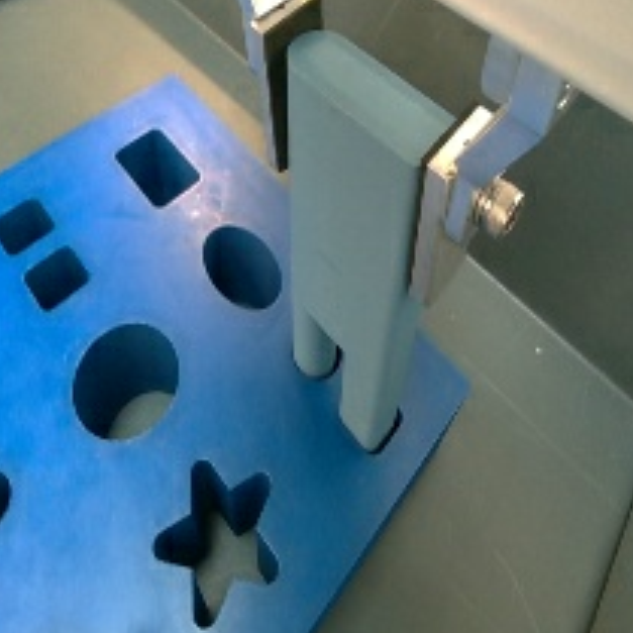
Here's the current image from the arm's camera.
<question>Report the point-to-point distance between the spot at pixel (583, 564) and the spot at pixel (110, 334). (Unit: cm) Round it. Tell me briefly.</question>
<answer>I get 25 cm.</answer>
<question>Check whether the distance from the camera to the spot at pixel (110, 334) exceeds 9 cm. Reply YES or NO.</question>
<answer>YES</answer>
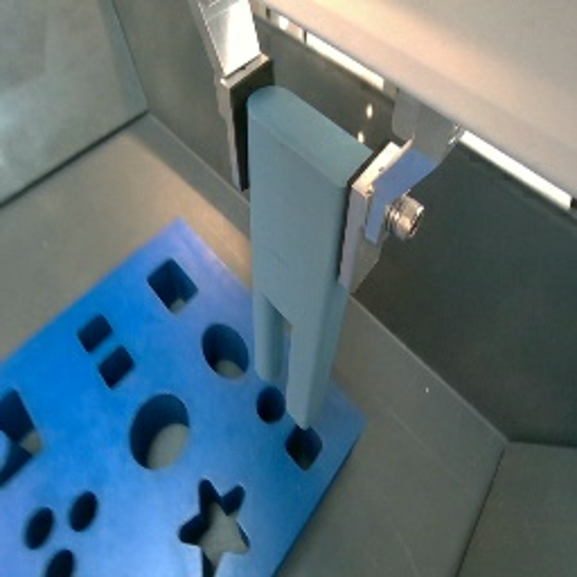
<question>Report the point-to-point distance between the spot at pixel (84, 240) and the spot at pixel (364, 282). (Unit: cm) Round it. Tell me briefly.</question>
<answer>I get 31 cm.</answer>
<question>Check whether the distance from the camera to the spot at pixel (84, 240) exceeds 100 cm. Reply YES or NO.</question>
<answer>NO</answer>
